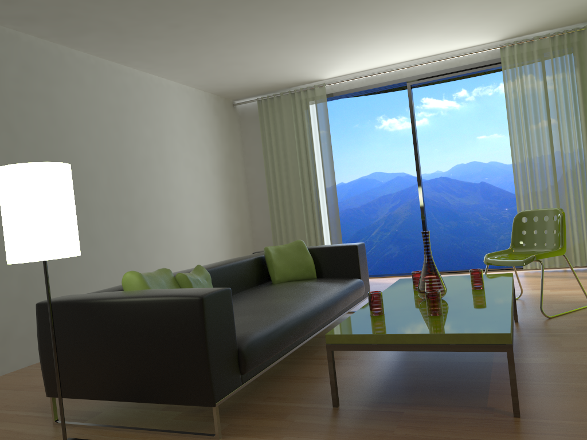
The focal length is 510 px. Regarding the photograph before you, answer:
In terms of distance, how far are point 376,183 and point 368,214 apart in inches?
31.0

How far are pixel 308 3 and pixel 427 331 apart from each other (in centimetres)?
300

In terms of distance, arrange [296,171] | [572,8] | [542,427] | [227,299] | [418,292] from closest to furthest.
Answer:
[542,427]
[227,299]
[418,292]
[572,8]
[296,171]

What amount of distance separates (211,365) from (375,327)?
0.78 m

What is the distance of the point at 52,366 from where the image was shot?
8.26ft

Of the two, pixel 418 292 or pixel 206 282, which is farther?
pixel 206 282

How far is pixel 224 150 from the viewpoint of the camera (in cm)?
685

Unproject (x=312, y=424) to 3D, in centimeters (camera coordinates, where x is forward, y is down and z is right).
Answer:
(222, 90, 8)

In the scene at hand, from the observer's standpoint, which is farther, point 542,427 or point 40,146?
point 40,146

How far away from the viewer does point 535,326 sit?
11.2 feet

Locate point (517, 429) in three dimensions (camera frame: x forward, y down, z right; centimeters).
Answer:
(197, 81, 87)

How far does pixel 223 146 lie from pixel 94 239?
8.72ft

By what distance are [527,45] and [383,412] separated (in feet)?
16.1

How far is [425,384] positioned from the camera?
257cm

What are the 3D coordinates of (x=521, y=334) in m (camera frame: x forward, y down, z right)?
(3.27, 0.74, 1.47)

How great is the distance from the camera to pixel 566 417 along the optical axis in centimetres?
202

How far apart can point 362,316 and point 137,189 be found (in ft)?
10.8

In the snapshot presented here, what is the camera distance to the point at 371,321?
100 inches

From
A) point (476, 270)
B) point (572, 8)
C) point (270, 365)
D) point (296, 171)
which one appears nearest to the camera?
point (270, 365)

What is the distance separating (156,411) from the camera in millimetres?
2602

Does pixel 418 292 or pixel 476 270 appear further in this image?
pixel 476 270

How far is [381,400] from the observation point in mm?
2417

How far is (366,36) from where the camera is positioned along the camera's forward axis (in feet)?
16.8
